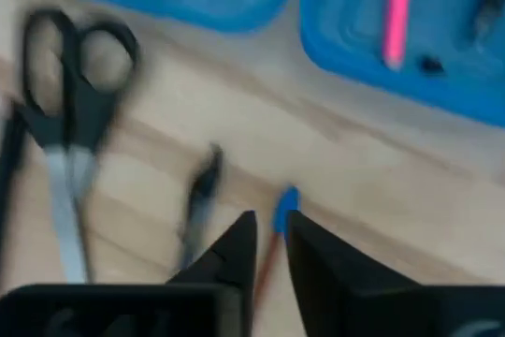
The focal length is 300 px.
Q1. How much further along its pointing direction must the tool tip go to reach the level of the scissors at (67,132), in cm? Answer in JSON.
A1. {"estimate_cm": 5.5}

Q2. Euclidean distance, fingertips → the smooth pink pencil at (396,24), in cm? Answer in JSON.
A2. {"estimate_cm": 11.5}

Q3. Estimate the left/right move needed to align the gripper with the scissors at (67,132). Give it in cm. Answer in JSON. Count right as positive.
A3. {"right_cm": -10.0}

